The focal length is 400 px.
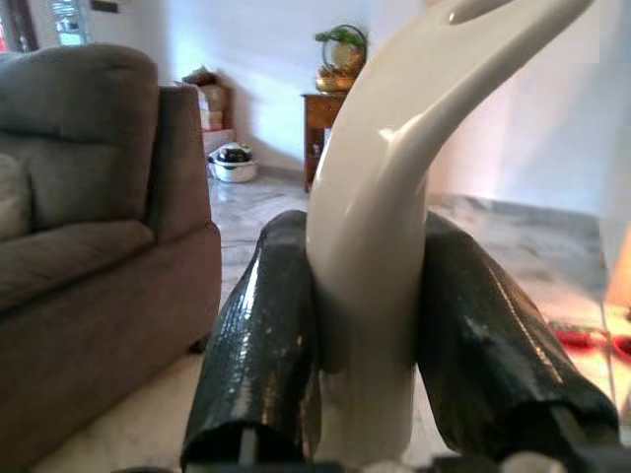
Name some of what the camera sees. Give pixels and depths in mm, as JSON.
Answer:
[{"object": "dustpan handle", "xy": [380, 237], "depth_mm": 61}]

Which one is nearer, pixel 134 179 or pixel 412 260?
pixel 412 260

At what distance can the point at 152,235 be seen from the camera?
93.7 cm

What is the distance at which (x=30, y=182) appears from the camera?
0.911 m

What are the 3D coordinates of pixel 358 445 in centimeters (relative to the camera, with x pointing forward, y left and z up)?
(8.6, -0.9, -4.8)

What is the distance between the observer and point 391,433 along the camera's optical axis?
85 mm

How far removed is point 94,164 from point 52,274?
247 millimetres

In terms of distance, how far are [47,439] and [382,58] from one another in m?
1.091

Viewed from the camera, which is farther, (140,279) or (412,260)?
(140,279)

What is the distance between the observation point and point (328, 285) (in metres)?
0.067

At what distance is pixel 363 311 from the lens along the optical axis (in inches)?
2.65

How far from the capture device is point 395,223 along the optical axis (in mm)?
61

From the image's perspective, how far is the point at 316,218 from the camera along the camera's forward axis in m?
0.068

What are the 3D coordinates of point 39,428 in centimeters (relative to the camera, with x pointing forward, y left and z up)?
(82.9, 58.3, -42.5)

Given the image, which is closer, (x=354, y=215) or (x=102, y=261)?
(x=354, y=215)

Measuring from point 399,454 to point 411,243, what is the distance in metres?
0.058

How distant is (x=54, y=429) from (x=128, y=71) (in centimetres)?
78.7

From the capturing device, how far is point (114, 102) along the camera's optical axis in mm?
831
